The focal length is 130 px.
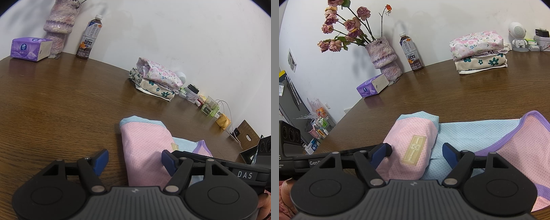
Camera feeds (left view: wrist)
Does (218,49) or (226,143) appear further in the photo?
(218,49)

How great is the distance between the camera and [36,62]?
0.268 m

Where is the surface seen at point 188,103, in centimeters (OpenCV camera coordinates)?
(31.5, -11.4, 69.3)

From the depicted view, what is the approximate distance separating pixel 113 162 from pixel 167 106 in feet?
1.136

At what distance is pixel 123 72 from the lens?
53.8 cm

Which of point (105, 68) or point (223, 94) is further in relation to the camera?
point (223, 94)

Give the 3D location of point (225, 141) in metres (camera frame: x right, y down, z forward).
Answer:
(0.459, 0.099, 0.518)

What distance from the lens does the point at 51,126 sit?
6.23 inches

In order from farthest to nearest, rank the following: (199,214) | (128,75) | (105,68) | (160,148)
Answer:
(128,75) → (105,68) → (160,148) → (199,214)

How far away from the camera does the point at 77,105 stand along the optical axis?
0.223 metres

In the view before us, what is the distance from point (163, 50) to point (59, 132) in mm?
650

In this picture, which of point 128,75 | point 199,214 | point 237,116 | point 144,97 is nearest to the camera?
point 199,214

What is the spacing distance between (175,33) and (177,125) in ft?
1.740

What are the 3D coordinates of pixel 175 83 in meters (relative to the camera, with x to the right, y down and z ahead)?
(0.154, -0.146, 0.446)

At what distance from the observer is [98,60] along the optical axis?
21.57 inches

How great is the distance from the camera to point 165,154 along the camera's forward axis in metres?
0.138

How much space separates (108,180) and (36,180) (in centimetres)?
10.0

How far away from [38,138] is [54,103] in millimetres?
85

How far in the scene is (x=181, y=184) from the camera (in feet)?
0.203

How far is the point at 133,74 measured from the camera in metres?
0.472

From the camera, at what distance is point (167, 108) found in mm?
438

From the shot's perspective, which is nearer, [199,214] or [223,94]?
[199,214]

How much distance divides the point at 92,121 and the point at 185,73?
71.3cm
